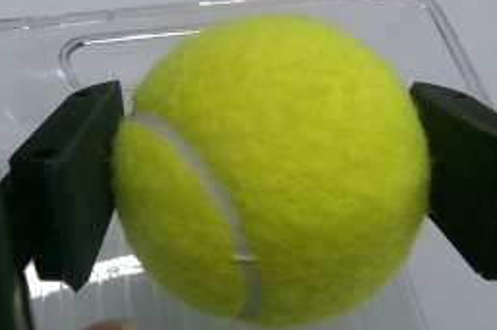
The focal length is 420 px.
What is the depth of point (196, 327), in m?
0.16
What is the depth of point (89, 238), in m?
0.09
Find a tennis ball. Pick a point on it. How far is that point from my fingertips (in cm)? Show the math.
Where the fingertips would meet: at (256, 128), depth ≈ 10.8 cm
Tennis ball: at (269, 155), depth ≈ 7.5 cm
Forward = object depth − fingertip depth = 7.5 − 10.8 = -3.3 cm
Right of the fingertips ≈ 0.1 cm
Down from the fingertips ≈ 0.6 cm
Total distance = √(forward² + right² + down²) = √((-3.3)² + 0.1² + 0.6²) = 3.4 cm
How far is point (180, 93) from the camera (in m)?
0.08
